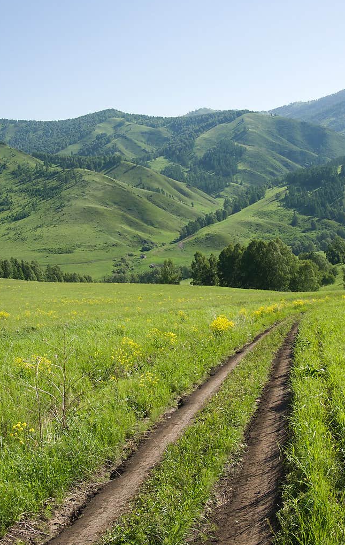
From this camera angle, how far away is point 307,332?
58.4 feet

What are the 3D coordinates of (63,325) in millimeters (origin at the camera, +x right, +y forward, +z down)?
(-6688, 22351, 3368)

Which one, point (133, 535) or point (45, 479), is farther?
point (45, 479)

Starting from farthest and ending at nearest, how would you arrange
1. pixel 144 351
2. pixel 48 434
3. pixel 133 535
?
1. pixel 144 351
2. pixel 48 434
3. pixel 133 535

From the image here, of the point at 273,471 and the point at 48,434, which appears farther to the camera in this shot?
the point at 48,434

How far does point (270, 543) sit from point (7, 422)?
6.44 m

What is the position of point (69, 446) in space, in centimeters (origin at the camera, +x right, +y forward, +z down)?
(-214, 743, 366)

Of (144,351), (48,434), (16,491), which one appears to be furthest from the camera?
(144,351)

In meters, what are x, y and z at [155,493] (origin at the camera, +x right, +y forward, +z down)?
(-0.28, 6.12, 3.80)

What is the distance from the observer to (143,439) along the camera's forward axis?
853cm

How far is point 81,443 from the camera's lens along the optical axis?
7.60 m

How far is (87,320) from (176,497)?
68.7ft

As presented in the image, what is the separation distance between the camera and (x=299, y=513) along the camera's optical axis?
5035mm

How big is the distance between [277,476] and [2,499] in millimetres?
4713

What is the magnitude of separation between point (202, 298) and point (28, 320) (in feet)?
82.2

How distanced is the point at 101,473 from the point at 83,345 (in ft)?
24.2

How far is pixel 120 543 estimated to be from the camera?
507 centimetres

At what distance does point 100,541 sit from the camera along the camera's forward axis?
16.9ft

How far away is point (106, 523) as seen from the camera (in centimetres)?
557

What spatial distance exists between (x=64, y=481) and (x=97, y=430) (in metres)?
1.62

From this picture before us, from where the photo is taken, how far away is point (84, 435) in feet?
25.9

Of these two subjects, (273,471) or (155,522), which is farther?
(273,471)

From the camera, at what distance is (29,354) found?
13.4 m
